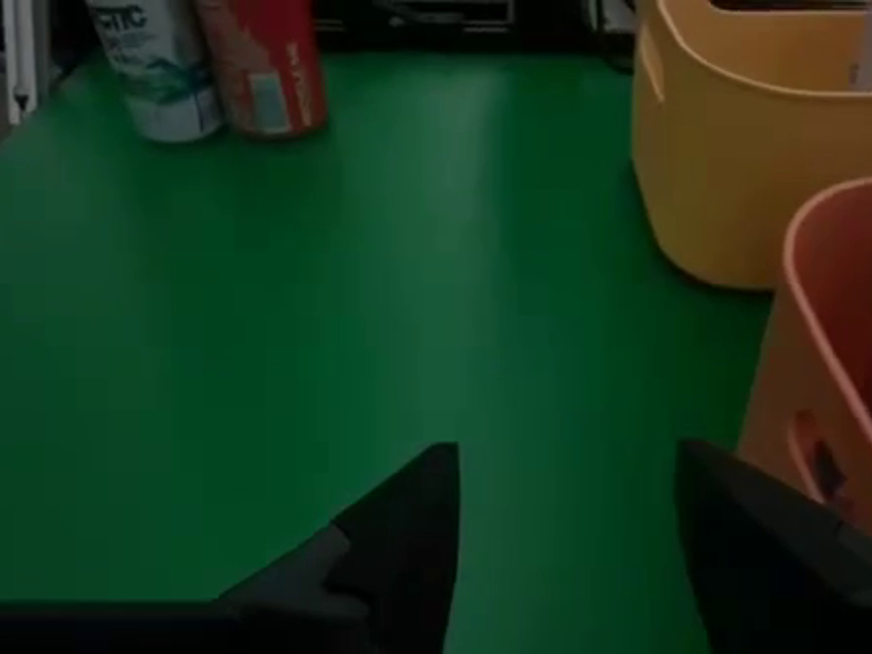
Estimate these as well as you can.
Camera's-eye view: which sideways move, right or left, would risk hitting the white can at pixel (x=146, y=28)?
left
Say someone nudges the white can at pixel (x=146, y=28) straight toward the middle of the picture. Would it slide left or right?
right
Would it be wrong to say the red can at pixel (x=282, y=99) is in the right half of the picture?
yes
